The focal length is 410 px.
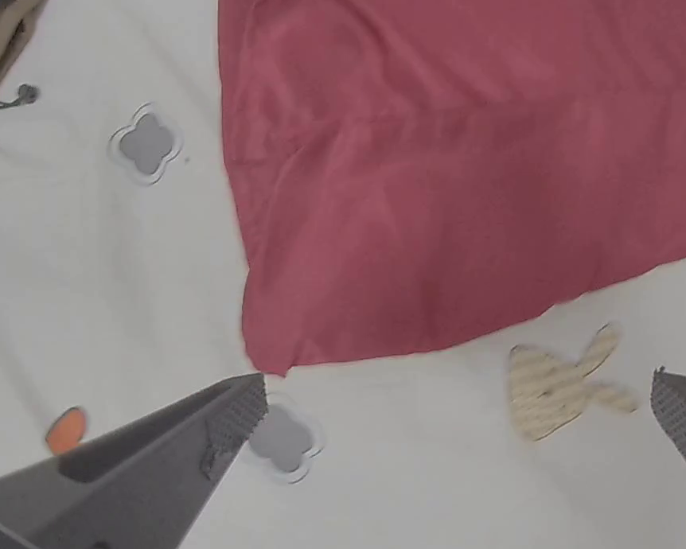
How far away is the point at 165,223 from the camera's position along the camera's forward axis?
23.8 cm

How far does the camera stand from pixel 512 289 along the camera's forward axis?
19.5cm

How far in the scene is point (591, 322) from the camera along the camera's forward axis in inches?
8.35

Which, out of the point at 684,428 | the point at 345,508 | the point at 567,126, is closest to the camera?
the point at 684,428

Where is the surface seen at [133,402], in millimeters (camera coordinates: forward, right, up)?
(240, -123, -77)

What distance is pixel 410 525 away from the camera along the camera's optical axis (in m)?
0.22

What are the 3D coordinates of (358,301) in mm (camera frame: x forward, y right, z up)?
(210, 7, -14)

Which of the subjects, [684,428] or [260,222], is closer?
[684,428]

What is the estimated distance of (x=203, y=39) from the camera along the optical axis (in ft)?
0.78

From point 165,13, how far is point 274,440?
270 mm

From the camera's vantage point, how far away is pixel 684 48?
0.20 meters

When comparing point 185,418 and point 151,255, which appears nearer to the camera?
point 185,418

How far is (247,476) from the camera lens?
0.23m

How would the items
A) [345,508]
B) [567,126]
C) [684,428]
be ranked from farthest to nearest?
1. [345,508]
2. [567,126]
3. [684,428]

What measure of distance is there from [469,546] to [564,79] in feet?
0.94

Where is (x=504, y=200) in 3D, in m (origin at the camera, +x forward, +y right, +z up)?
(0.201, 0.083, 0.037)

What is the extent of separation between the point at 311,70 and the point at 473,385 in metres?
0.20

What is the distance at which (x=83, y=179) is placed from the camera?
243mm

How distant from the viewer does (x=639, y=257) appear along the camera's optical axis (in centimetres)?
18.7

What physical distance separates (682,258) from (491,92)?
0.15 m

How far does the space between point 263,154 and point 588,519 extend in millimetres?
286

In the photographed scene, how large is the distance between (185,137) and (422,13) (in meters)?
0.16

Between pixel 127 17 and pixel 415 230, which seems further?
pixel 127 17
